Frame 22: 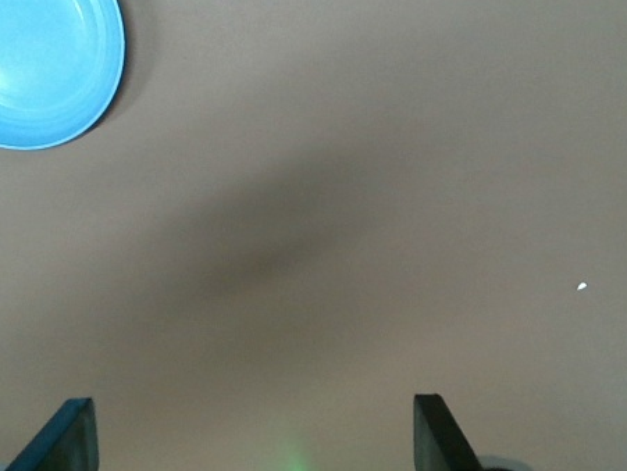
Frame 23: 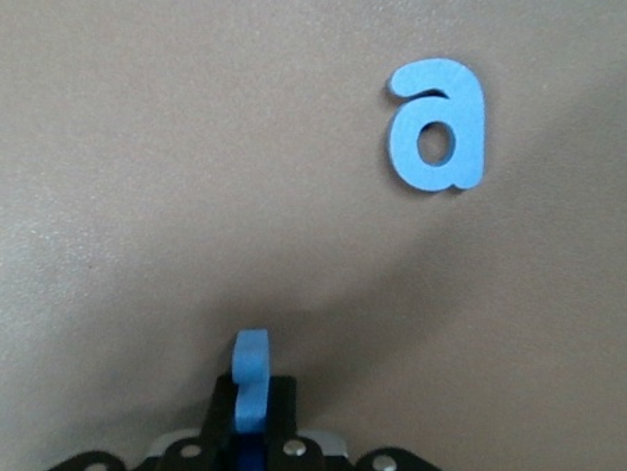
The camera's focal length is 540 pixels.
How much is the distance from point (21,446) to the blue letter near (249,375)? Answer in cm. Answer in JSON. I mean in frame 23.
{"value_cm": 8.2}
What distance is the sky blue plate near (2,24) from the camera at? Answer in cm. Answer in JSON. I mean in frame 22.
{"value_cm": 43.3}
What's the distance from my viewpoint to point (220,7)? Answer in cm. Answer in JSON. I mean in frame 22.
{"value_cm": 43.8}
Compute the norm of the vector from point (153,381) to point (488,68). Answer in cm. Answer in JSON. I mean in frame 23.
{"value_cm": 12.9}
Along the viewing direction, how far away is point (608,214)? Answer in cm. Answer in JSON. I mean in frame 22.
{"value_cm": 52.9}
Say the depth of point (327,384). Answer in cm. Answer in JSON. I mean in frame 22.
{"value_cm": 60.2}
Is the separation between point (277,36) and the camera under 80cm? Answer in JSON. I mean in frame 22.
{"value": true}
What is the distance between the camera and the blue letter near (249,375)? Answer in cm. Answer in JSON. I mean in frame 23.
{"value_cm": 14.1}
